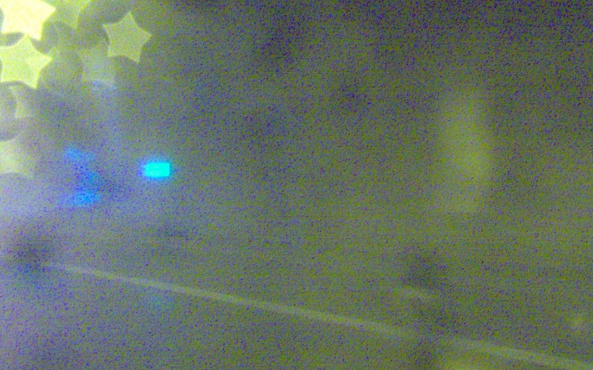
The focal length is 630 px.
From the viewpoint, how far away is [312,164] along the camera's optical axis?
11.8 m

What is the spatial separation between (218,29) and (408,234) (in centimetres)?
578

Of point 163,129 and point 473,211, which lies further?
point 163,129

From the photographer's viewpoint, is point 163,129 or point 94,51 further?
point 94,51

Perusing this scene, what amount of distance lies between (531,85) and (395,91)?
2324mm

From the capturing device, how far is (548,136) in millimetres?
8789

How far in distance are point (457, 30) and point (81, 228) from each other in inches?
382

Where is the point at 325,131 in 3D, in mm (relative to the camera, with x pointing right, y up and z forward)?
(551, 951, 11597)

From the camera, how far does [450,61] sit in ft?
31.8

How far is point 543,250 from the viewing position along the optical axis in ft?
28.5

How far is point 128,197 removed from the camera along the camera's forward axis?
52.2 feet

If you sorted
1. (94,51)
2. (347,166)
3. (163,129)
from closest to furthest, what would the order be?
1. (347,166)
2. (163,129)
3. (94,51)

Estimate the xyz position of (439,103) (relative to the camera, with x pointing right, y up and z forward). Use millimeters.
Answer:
(2274, 1263, 9925)

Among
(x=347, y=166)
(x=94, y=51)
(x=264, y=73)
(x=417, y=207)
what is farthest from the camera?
(x=94, y=51)

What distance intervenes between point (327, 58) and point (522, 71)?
3.61 metres

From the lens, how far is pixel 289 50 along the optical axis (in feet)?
39.0

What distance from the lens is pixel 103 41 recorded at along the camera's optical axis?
51.5 feet

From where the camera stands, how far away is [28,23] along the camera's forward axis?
592 inches

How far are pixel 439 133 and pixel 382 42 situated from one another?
1789mm

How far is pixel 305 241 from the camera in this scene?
36.2 ft

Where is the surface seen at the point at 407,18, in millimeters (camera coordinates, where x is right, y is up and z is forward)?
(1786, 2602, 9992)

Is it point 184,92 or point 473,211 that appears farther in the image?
point 184,92

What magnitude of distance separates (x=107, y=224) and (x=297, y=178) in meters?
5.54
